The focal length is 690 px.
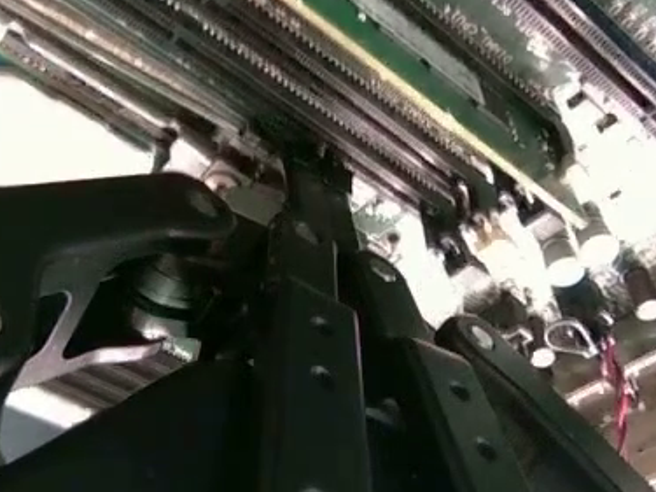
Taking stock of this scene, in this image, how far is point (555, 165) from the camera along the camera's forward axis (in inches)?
5.34

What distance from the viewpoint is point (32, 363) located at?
0.089 metres

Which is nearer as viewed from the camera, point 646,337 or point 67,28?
point 67,28

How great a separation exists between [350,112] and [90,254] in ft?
0.231

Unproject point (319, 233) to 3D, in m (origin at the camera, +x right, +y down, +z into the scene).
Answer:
(-0.002, -0.002, 0.128)

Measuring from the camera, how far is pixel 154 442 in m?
0.072

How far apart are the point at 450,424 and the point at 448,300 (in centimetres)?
10.6

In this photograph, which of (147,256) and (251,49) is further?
(251,49)

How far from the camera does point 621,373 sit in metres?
0.173

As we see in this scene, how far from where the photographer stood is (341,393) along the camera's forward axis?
3.25 inches

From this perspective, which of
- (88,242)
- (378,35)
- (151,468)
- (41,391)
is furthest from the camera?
(41,391)

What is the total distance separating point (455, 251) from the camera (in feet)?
0.512

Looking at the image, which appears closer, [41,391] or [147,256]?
[147,256]

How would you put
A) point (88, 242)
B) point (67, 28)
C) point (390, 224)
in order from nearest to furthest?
point (88, 242), point (67, 28), point (390, 224)

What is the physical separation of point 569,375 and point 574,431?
0.316 ft

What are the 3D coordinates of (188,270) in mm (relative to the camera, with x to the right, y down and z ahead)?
(-22, 4, 108)

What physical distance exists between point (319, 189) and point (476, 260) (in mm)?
38

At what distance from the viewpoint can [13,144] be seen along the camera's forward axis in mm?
142

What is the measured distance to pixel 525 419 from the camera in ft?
0.355

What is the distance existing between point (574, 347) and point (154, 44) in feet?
0.416

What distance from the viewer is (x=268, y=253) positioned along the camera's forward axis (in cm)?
11.6

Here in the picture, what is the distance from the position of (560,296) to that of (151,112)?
0.114 m

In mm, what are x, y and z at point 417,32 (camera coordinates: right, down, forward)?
(15, -37, 121)
